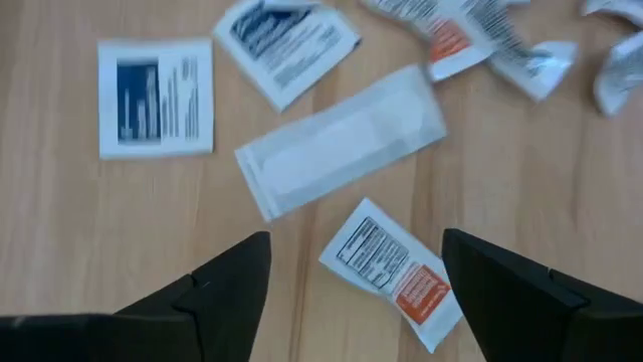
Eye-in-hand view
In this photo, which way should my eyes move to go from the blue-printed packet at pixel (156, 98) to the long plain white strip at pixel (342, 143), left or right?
right
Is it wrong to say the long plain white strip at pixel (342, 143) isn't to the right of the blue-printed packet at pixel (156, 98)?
yes
